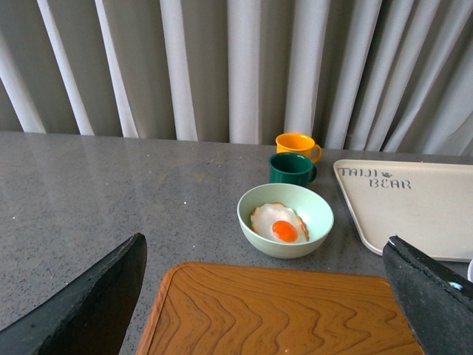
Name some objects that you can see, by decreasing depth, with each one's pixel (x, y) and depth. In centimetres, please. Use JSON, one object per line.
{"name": "yellow mug", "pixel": [303, 144], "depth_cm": 60.2}
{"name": "gray curtain", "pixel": [359, 75], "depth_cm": 58.8}
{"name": "dark green mug", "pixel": [295, 168], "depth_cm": 53.1}
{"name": "cream rectangular tray", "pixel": [429, 206], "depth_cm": 50.7}
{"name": "fried egg", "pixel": [275, 221], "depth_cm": 43.1}
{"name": "light green bowl", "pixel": [317, 214], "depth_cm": 43.0}
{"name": "brown wooden board", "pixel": [198, 308], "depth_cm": 32.8}

